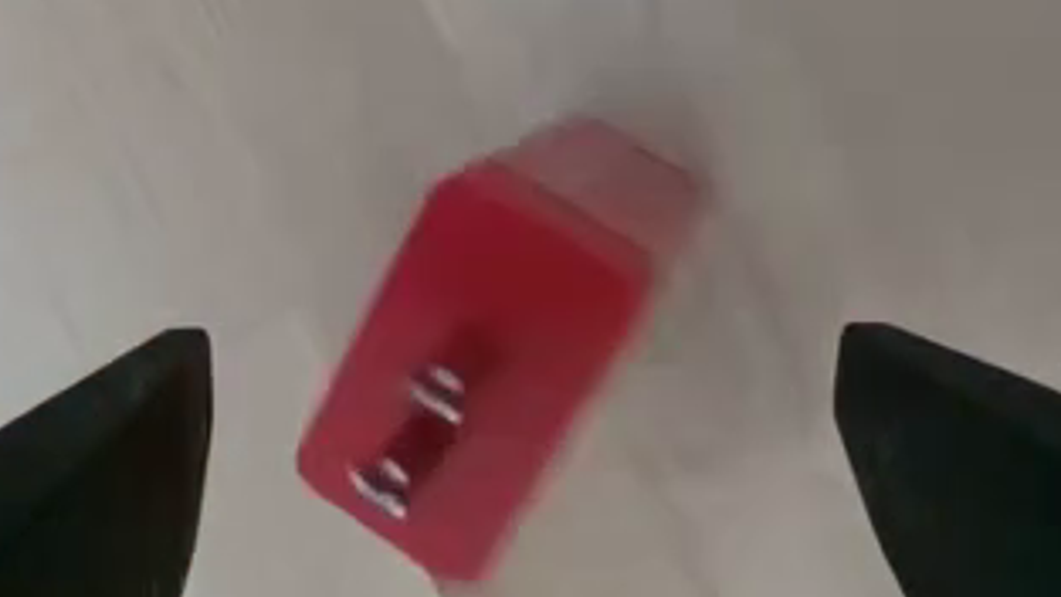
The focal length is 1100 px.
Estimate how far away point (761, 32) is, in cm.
15.7
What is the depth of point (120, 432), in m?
0.081
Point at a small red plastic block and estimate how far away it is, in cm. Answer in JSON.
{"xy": [493, 364], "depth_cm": 12.3}
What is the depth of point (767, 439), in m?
0.167
